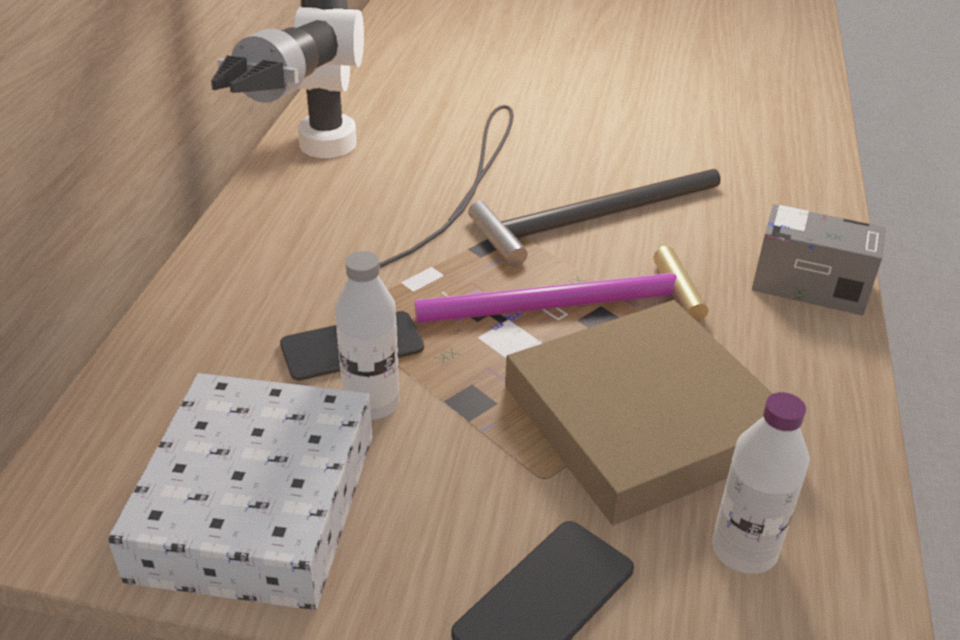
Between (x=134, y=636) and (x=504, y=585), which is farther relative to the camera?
(x=134, y=636)

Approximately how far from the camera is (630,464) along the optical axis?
0.888m

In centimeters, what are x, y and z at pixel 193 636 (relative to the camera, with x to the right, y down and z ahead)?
(-23.1, 25.5, 81.5)

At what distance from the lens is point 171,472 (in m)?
0.852

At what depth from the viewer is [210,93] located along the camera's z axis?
1.378 metres

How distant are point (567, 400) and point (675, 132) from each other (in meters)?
0.639

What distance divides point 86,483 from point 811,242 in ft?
2.548

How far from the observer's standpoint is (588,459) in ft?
2.939

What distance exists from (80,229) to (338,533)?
49.2 centimetres

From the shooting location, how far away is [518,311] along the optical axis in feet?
3.653

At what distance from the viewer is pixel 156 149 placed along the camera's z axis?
4.112 ft

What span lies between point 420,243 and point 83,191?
381 millimetres

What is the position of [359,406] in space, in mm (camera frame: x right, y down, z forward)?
(-109, 79, 918)

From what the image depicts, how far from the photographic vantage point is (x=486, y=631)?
79.7cm

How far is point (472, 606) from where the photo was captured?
816 millimetres

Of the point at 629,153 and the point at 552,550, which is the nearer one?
the point at 552,550

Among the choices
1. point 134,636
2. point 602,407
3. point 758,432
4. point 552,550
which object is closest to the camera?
point 758,432

